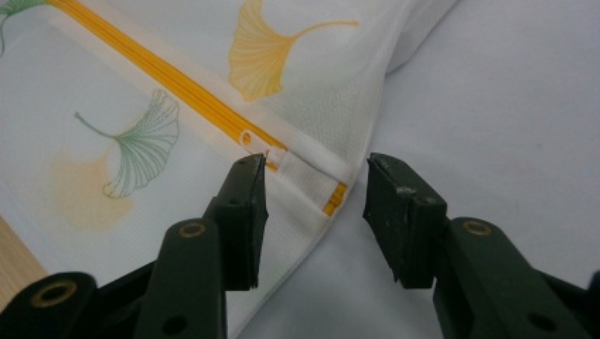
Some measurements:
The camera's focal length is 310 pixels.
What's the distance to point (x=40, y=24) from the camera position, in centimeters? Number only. 18.8
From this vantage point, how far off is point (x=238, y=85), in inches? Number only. 5.8
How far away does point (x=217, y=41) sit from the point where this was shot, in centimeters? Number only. 15.7
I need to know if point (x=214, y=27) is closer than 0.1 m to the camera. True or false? false
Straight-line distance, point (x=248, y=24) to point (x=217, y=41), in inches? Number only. 0.7
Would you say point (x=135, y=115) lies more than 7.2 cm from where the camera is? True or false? true
